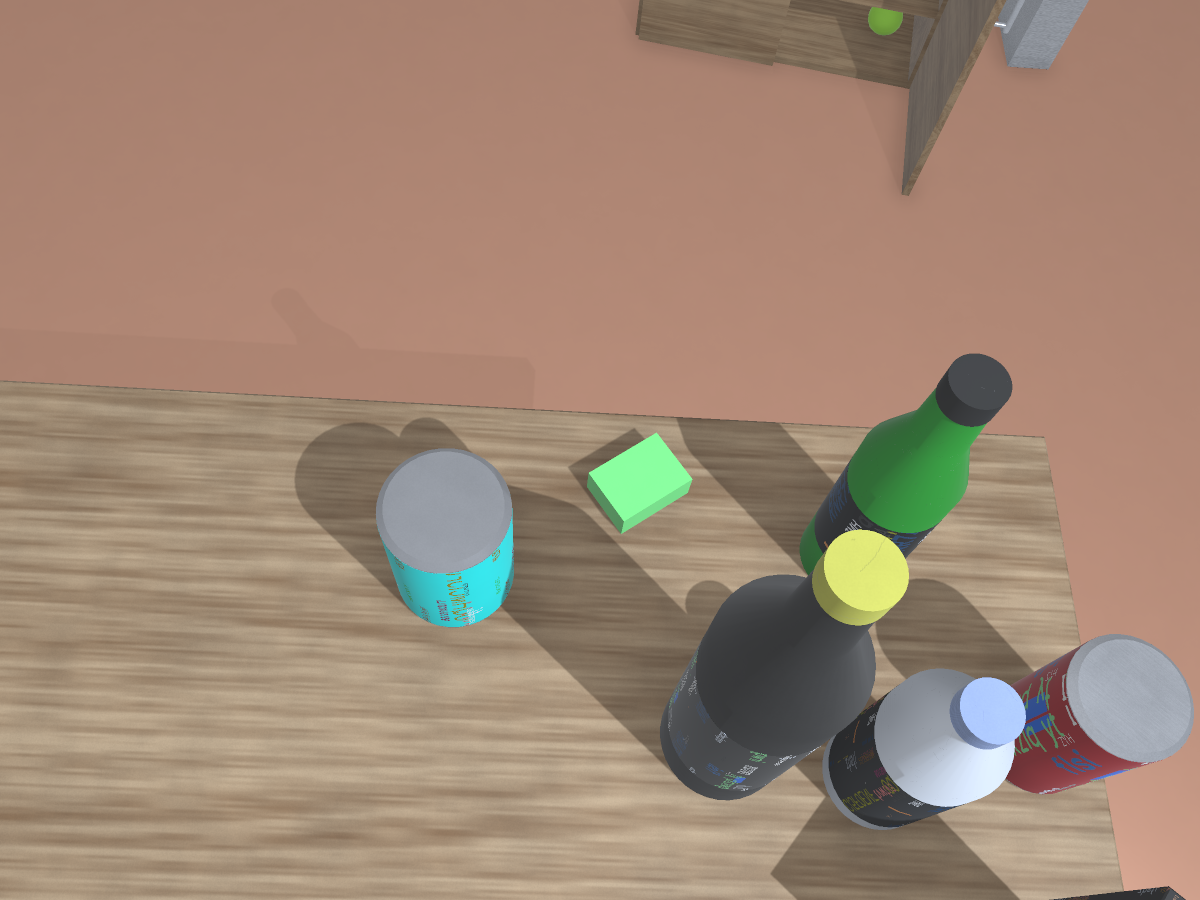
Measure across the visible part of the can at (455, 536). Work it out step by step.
Real size ≈ 6.9 cm
Endpoints: (382, 539), (512, 535)
Size in pixels = √((512 - 382)² + (539 - 535)²) = 130 px
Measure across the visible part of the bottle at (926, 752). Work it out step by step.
Real size ≈ 6.3 cm
Endpoints: (902, 683), (947, 809)
Size in pixels = √((947 - 902)² + (809 - 683)²) = 134 px
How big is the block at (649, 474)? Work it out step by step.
Real size ≈ 5.9 cm
Endpoints: (601, 505), (676, 458)
Size in pixels = √((676 - 601)² + (505 - 458)²) = 89 px
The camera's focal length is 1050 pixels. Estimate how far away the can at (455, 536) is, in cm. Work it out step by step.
Depth = focal length × real size / size in pixels = 1050 × 6.9 / 130 = 55.7 cm
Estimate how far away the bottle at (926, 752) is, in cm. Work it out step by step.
Depth = focal length × real size / size in pixels = 1050 × 6.3 / 134 = 49.4 cm
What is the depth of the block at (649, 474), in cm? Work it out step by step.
Depth = focal length × real size / size in pixels = 1050 × 5.9 / 89 = 69.6 cm
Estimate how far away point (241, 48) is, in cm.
210.6
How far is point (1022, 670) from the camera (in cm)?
66.7
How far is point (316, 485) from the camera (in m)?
0.69
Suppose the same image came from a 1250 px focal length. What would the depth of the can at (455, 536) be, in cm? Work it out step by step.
Depth = focal length × real size / size in pixels = 1250 × 6.9 / 130 = 66.3 cm
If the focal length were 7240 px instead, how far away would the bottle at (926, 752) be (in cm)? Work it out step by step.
Depth = focal length × real size / size in pixels = 7240 × 6.3 / 134 = 340.4 cm
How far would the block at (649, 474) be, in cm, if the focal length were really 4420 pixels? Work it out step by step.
Depth = focal length × real size / size in pixels = 4420 × 5.9 / 89 = 293.0 cm
